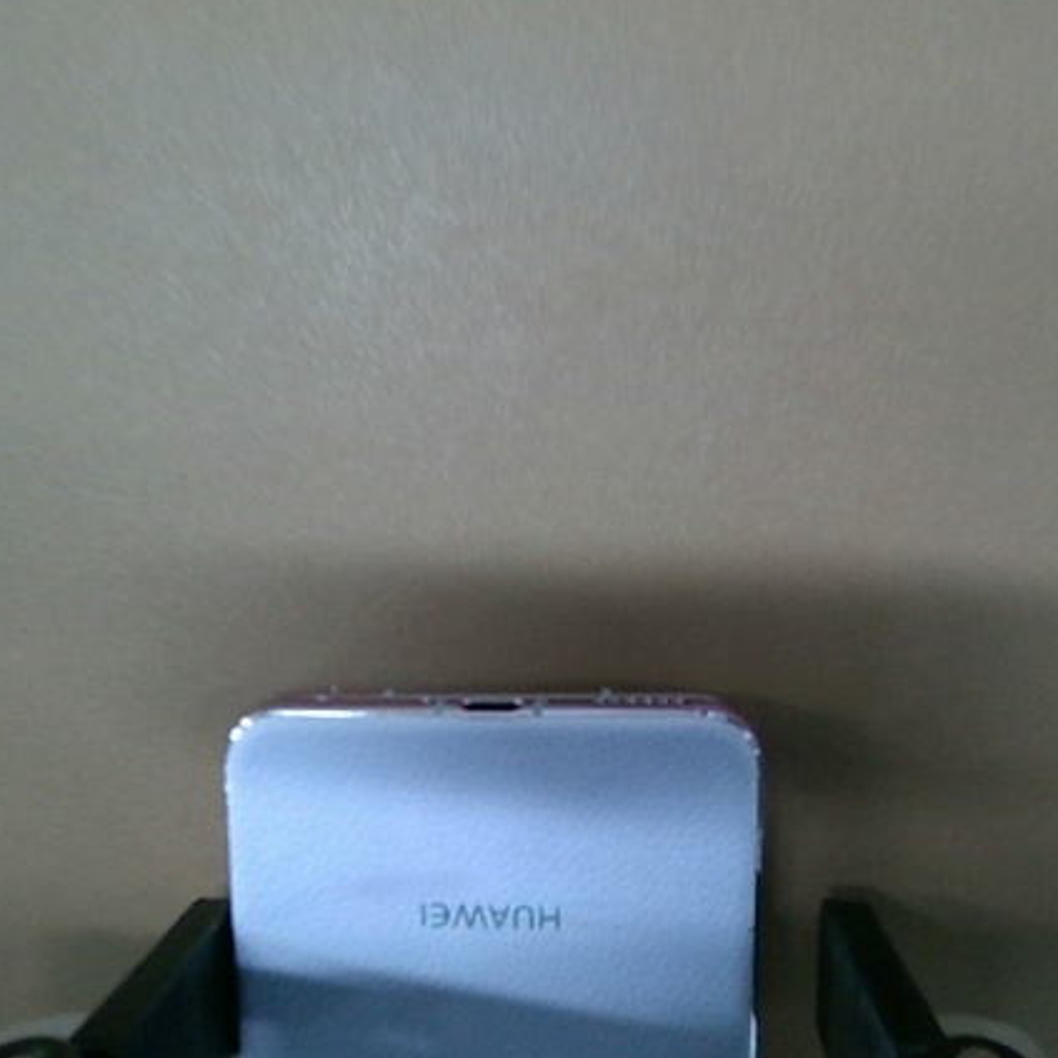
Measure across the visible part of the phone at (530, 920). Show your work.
Real size ≈ 7.3 cm
Endpoints: (233, 920), (754, 920)
Size in pixels = 754 − 233 = 521 px
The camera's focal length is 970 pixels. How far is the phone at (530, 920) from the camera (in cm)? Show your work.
Distance = focal length × real size ÷ size in pixels = 970 × 7.3 ÷ 521 = 13.6 cm
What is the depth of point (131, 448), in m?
0.143
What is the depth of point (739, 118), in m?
0.137
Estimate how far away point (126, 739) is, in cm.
14.9
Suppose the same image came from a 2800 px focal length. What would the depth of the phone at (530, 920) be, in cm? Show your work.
Distance = focal length × real size ÷ size in pixels = 2800 × 7.3 ÷ 521 = 39.2 cm
